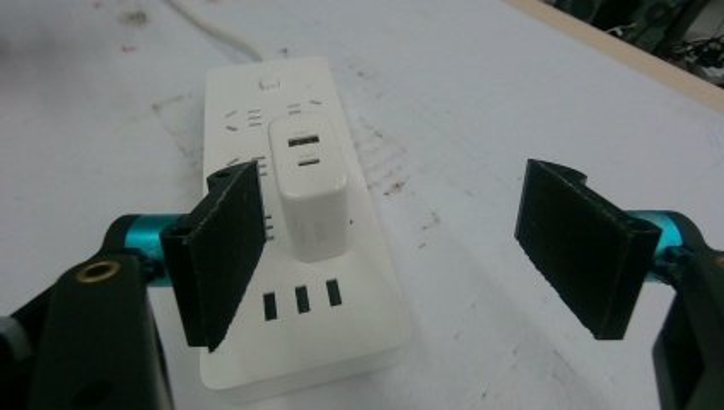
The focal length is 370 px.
Question: Farther one, the charger at x=313, y=183 or the spot at pixel x=48, y=50?
Answer: the spot at pixel x=48, y=50

Question: Farther one, the spot at pixel x=528, y=46 or the strip at x=306, y=340?
Answer: the spot at pixel x=528, y=46

Question: Farther one, the spot at pixel x=644, y=103 or the spot at pixel x=477, y=380?
Answer: the spot at pixel x=644, y=103

Question: Farther one, the spot at pixel x=569, y=241 or the spot at pixel x=286, y=315?
Answer: the spot at pixel x=286, y=315

Question: What is the true 3D distance from the charger at x=313, y=183 to the strip at x=306, y=340? Answer in millimeters.
Answer: around 64 millimetres

Question: From where this photo was taken, how far away is the spot at pixel x=560, y=361? Answer in millimeters.
Answer: around 178 millimetres

Question: The spot at pixel x=286, y=315 is how far from the spot at pixel x=644, y=103? Answer in millimeters.
Answer: around 327 millimetres

